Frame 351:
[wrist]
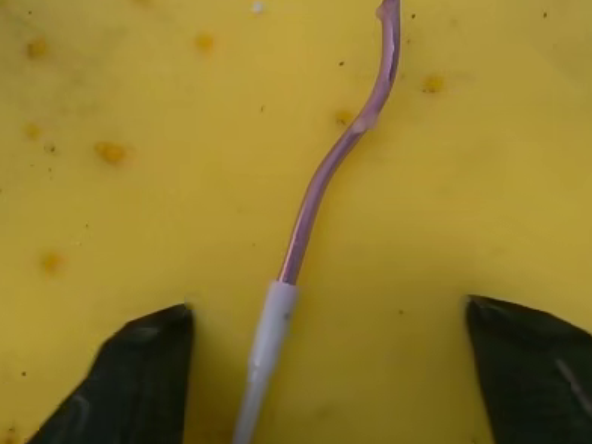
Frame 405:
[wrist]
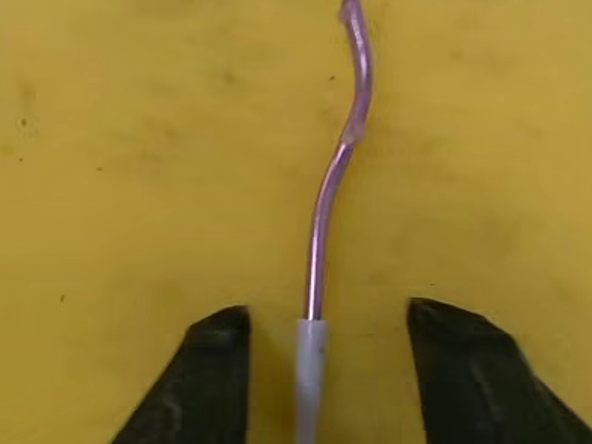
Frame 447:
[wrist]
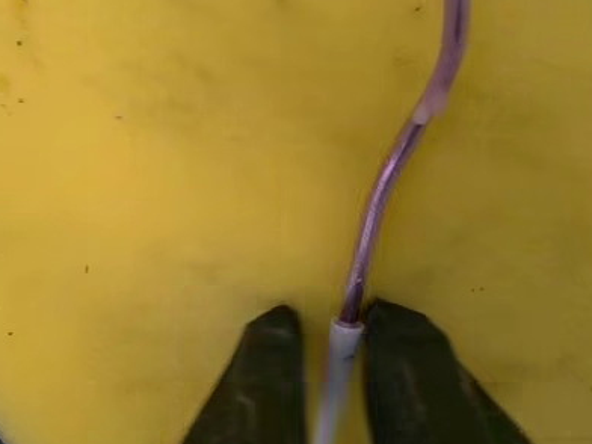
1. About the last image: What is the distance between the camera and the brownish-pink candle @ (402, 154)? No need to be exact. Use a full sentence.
The brownish-pink candle @ (402, 154) appears at a camera distance of 89 millimeters.
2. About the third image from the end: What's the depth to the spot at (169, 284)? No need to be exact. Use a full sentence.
Looking through the camera, the spot at (169, 284) is about 107 millimeters away.
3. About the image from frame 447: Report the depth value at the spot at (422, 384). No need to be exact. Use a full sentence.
The spot at (422, 384) appears at a camera distance of 73 millimeters.
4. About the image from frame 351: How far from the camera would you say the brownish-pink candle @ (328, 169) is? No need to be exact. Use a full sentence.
The image puts the brownish-pink candle @ (328, 169) at a depth of 109 millimeters.
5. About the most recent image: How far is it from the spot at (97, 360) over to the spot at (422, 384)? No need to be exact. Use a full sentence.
Going straight from the spot at (97, 360) to the spot at (422, 384) covers 57 millimeters.
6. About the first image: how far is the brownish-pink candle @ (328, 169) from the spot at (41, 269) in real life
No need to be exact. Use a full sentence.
Going straight from the spot at (41, 269) to the brownish-pink candle @ (328, 169) covers 56 millimeters.
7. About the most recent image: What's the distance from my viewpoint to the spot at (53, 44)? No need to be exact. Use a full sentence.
Looking through the camera, the spot at (53, 44) is about 91 millimeters away.
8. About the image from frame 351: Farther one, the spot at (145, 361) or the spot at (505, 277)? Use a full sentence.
When the spot at (145, 361) and the spot at (505, 277) are compared by camera distance, the farther is the spot at (505, 277).
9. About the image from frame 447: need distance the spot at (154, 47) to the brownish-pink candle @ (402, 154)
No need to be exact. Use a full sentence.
The 3D distance between the spot at (154, 47) and the brownish-pink candle @ (402, 154) comes to 40 millimeters.
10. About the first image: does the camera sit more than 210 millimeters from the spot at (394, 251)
No
